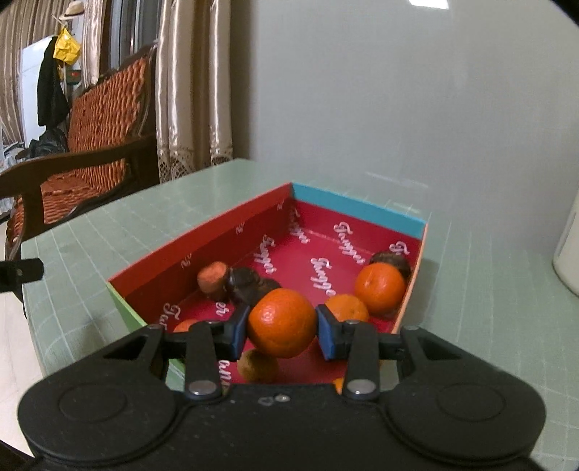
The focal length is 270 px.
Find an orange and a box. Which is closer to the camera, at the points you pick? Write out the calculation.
Orange: at (282, 322), depth ≈ 11.1 cm
Box: at (310, 239), depth ≈ 31.5 cm
Compare the depths: 11.1 < 31.5
Answer: orange
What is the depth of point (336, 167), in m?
0.560
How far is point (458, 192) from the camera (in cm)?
41.2
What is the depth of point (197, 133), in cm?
63.8
